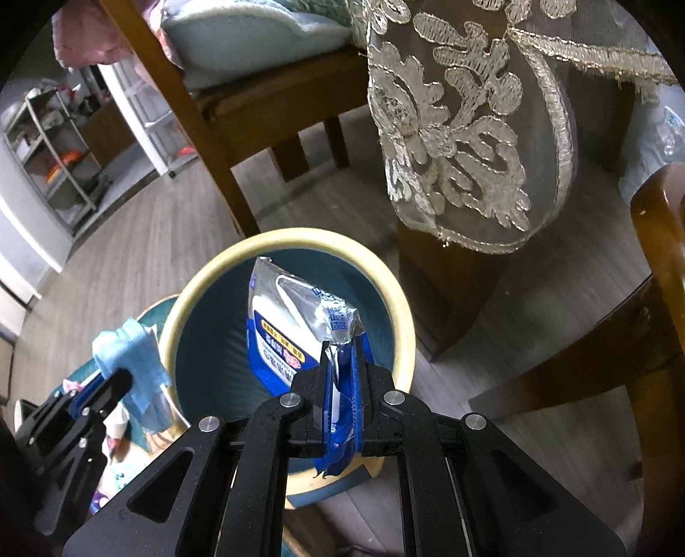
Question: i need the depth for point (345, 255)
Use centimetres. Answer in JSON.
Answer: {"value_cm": 25.8}

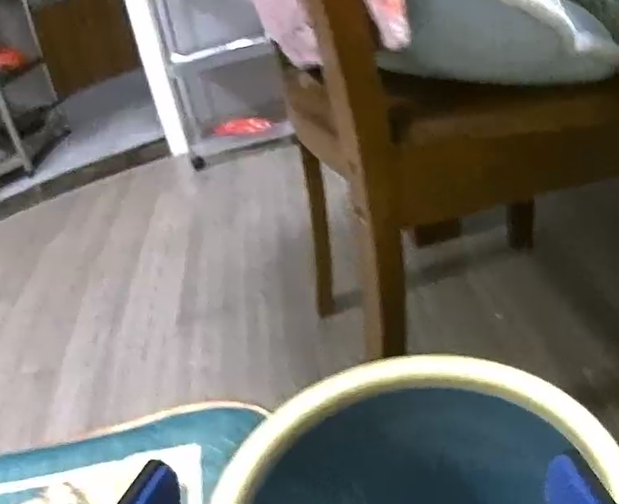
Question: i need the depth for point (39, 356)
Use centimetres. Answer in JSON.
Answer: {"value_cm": 91.2}

